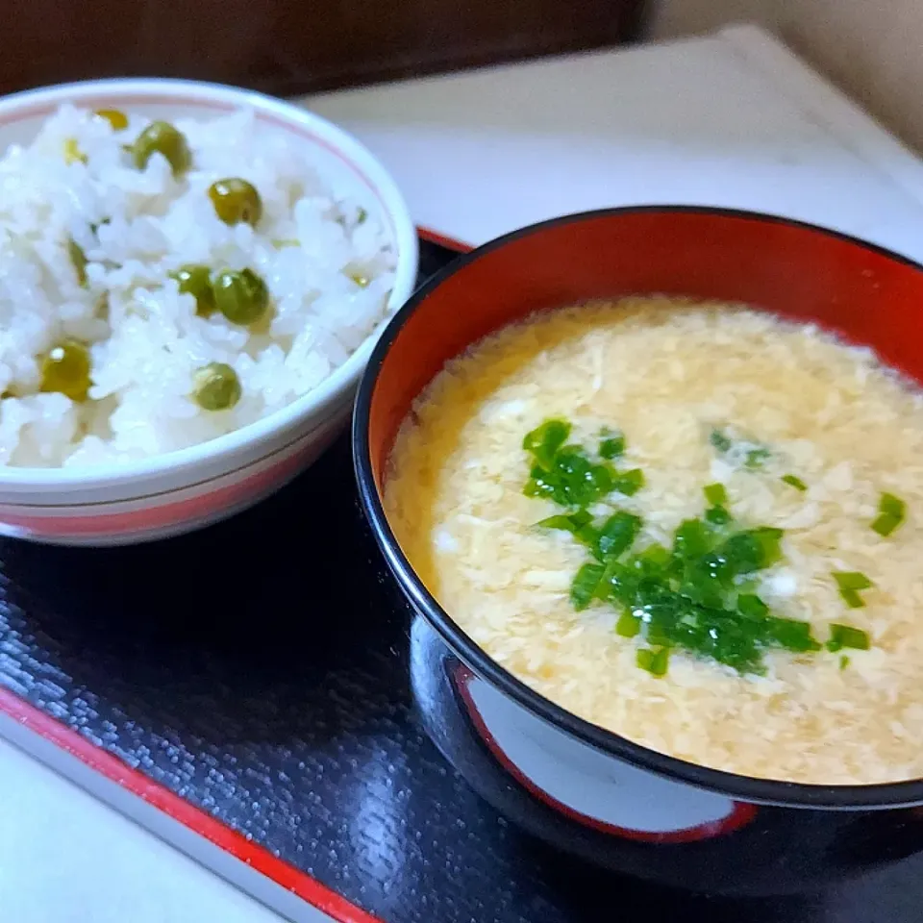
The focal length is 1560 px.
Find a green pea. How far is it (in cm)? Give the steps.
Location: (162, 146)
Edges: (136, 140), (191, 155)
Span in pixels = sqrt((191 - 136)^2 + (155 - 140)^2) = 57 px
True span ≈ 1.0 cm
Depth = focal length * true span / span in pixels = 1560 * 1.0 / 57 = 27.4 cm
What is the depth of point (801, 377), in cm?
25.1
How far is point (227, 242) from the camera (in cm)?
25.8
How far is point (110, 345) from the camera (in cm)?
24.8
